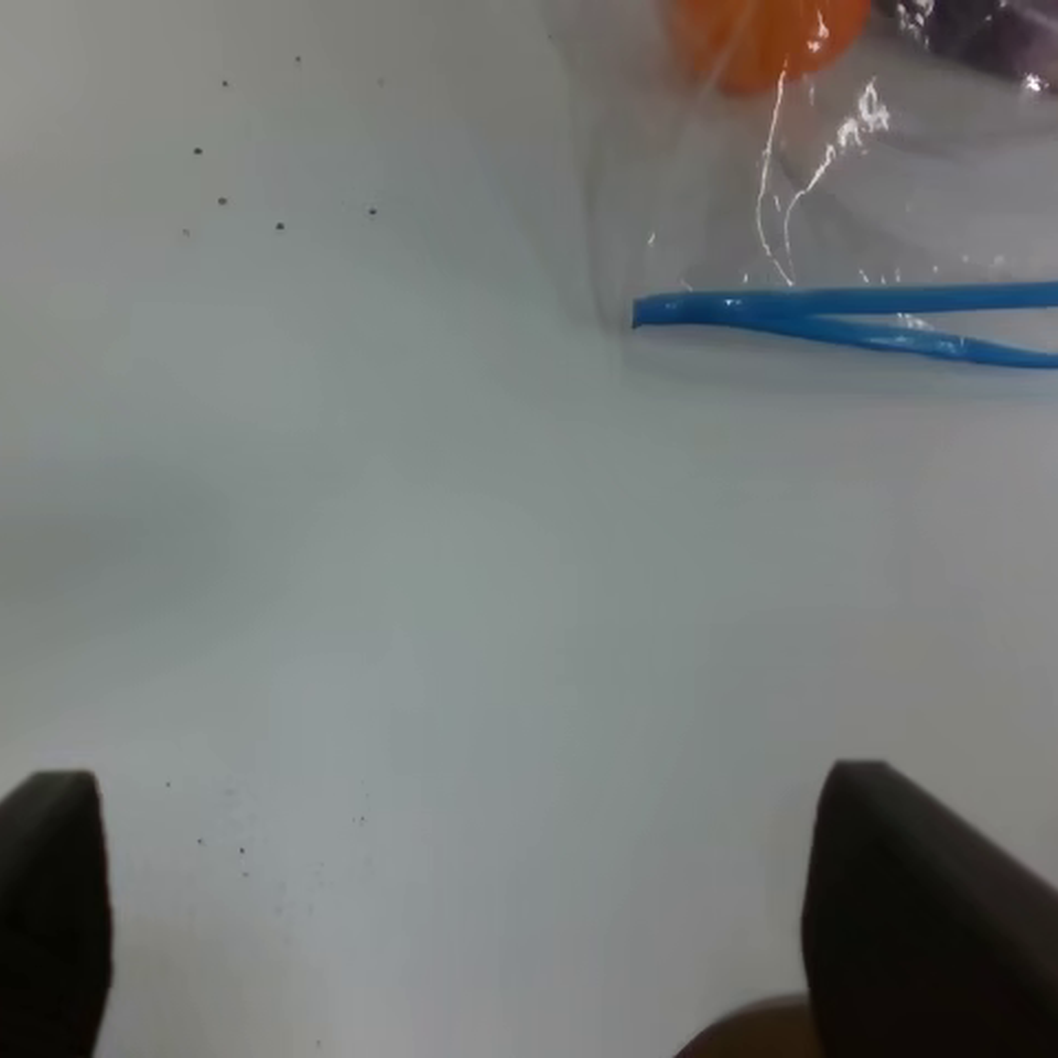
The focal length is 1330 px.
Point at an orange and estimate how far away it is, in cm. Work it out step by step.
Position in the image: (748, 45)
Opposite edges: (677, 47), (847, 47)
Apparent span = 847 - 677 = 170 px
Actual span ≈ 6.0 cm
Depth = focal length · actual span / apparent span = 1330 · 6.0 / 170 = 46.9 cm
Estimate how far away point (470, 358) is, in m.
0.442
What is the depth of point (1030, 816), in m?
0.404
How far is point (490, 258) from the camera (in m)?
0.453
